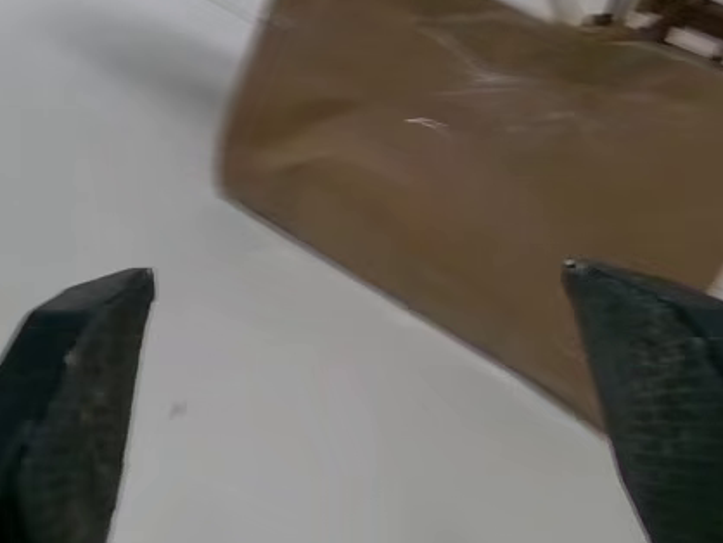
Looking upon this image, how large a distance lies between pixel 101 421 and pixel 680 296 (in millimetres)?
68

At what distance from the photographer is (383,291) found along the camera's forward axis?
1.012 ft

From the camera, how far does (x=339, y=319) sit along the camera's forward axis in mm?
293

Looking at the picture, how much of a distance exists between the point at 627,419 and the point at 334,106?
22.0cm

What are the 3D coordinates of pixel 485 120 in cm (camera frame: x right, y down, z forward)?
(4.7, -5.8, 26.3)

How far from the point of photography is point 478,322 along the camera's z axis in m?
0.290

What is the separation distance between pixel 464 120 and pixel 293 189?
0.086 meters

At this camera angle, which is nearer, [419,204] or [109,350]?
[109,350]

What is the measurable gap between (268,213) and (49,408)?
10.37 inches

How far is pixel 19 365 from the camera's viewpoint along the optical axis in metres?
0.067

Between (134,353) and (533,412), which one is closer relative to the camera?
(134,353)

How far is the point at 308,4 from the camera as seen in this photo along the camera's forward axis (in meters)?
0.279

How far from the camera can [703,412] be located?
0.246 ft

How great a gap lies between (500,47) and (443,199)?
2.45 inches

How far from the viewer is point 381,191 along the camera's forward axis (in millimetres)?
288

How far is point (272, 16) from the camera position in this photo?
287 millimetres

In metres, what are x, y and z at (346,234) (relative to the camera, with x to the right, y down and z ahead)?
(-0.007, -0.017, 0.305)

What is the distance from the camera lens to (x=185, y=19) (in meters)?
0.435

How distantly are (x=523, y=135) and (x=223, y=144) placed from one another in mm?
140

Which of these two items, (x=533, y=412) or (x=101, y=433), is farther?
(x=533, y=412)

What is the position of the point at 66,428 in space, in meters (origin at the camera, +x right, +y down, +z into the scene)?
(-0.029, 0.016, 0.066)
